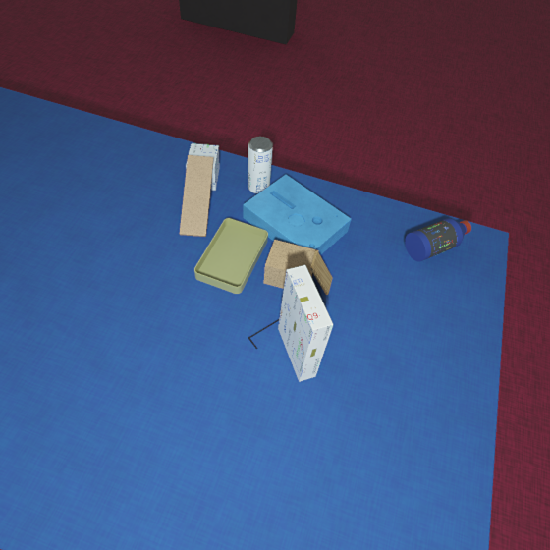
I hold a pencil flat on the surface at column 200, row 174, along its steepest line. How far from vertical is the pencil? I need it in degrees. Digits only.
65

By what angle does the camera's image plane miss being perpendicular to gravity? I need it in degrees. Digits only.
35

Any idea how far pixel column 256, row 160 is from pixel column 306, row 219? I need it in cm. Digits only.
17.2

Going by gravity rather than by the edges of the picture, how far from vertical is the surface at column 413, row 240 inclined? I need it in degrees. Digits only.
1

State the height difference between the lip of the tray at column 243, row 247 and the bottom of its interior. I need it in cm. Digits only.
2.2

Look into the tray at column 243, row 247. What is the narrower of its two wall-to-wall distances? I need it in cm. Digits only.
10.1

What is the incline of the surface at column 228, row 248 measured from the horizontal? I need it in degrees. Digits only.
0

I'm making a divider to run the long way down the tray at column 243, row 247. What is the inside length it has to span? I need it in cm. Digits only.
16.0

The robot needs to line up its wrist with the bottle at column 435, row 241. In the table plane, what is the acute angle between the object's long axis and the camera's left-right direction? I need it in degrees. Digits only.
27

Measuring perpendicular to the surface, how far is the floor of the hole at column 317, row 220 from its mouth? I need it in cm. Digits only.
1.4

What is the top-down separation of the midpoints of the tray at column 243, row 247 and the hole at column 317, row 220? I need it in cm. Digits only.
19.8

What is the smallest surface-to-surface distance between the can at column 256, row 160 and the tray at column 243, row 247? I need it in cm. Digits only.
11.3

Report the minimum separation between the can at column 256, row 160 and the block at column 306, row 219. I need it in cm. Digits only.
1.7

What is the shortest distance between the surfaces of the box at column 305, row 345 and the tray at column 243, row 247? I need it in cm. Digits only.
11.1

